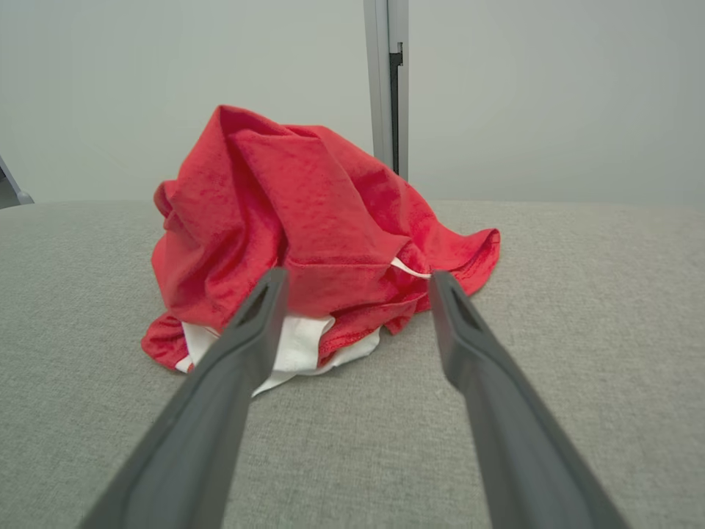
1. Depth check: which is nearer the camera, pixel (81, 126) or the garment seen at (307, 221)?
garment seen at (307, 221)
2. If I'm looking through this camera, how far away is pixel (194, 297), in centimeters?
18
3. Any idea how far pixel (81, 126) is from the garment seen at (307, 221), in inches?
35
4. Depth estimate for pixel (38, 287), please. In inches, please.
12
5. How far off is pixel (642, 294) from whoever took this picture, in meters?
0.24
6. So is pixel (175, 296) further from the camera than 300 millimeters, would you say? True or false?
false
